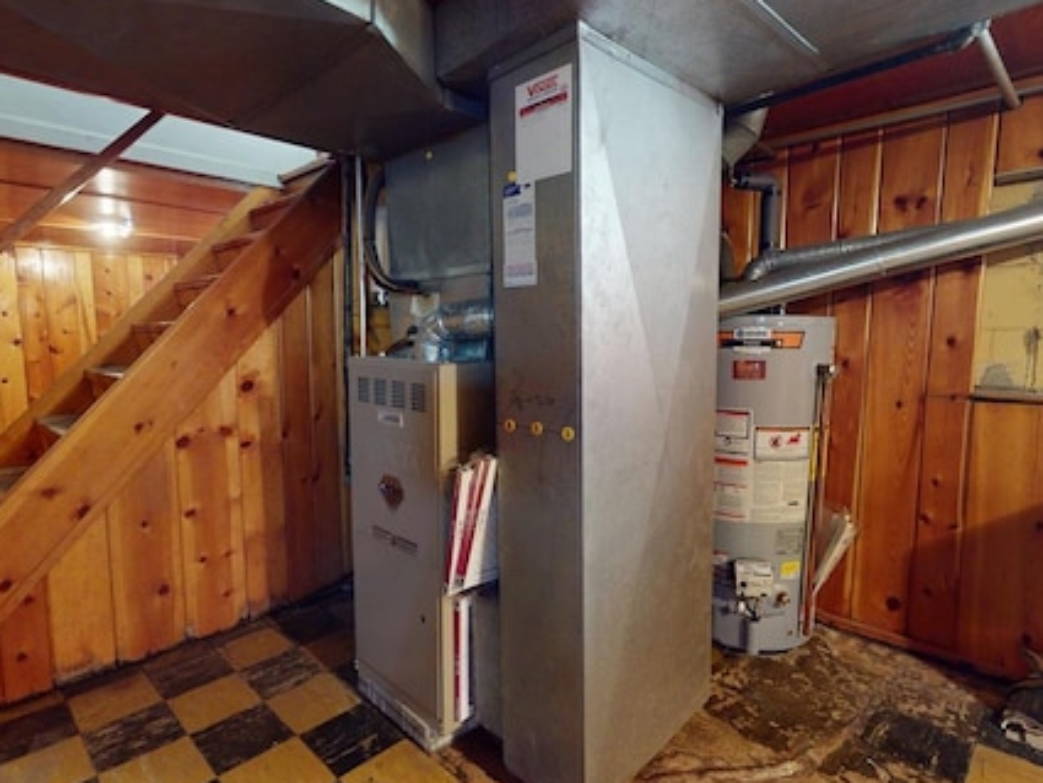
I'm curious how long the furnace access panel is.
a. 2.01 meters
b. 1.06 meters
b
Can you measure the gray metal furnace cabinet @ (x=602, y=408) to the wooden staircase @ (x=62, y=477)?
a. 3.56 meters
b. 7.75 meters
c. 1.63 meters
c
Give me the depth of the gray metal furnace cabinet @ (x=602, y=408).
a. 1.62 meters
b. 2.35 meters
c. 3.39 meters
a
